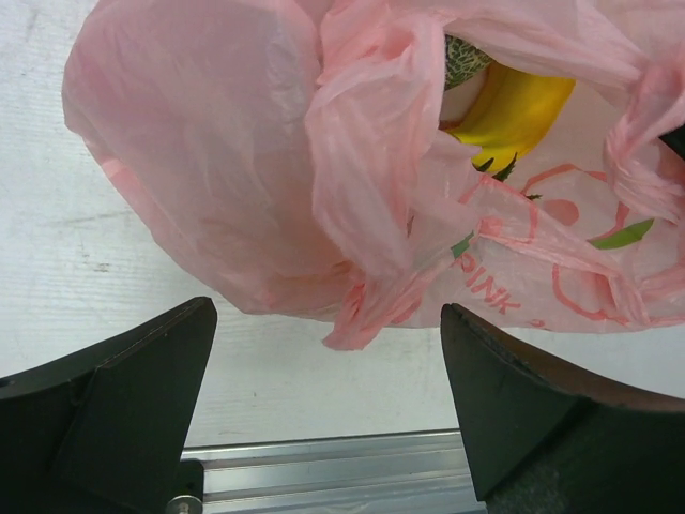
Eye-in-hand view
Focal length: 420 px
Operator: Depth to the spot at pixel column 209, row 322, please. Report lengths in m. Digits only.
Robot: 0.145
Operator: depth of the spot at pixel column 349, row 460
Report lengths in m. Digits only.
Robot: 0.365
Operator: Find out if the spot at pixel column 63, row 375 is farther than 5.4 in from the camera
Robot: no
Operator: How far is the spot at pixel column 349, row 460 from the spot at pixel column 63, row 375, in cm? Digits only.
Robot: 33.1
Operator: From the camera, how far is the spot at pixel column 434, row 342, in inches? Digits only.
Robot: 14.4
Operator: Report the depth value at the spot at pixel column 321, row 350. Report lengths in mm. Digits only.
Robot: 337
